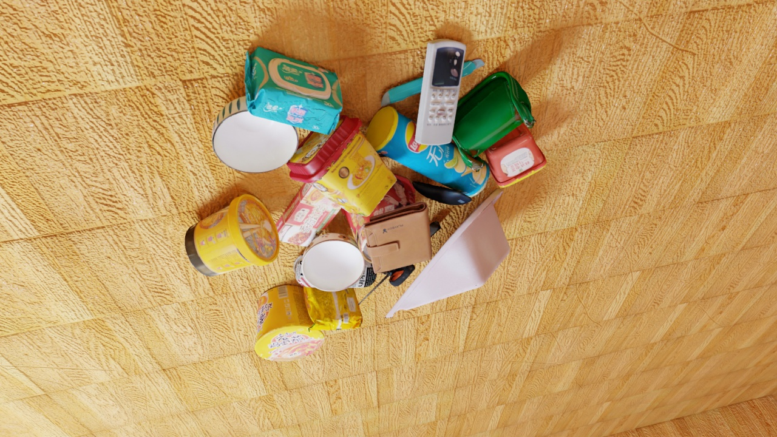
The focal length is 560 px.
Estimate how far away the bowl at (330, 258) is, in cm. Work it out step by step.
Edge pixels: (299, 265), (365, 265)
Actual size ≈ 12.0 cm
Size in the image = 365 - 299 = 66 px
Depth = focal length · actual size / size in the image = 560 · 12.0 / 66 = 101.8 cm
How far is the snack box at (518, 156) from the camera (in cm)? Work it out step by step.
Edge pixels: (490, 172), (537, 145)
Actual size ≈ 9.0 cm
Size in the image = √((537 - 490)² + (172 - 145)²) = 54 px
Depth = focal length · actual size / size in the image = 560 · 9.0 / 54 = 93.3 cm
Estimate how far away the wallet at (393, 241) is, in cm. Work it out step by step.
Edge pixels: (366, 245), (430, 228)
Actual size ≈ 10.7 cm
Size in the image = √((430 - 366)² + (245 - 228)²) = 66 px
Depth = focal length · actual size / size in the image = 560 · 10.7 / 66 = 90.8 cm
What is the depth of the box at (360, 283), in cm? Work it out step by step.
Edge pixels: (293, 269), (376, 276)
Actual size ≈ 16.3 cm
Size in the image = √((376 - 293)² + (276 - 269)²) = 83 px
Depth = focal length · actual size / size in the image = 560 · 16.3 / 83 = 110.0 cm
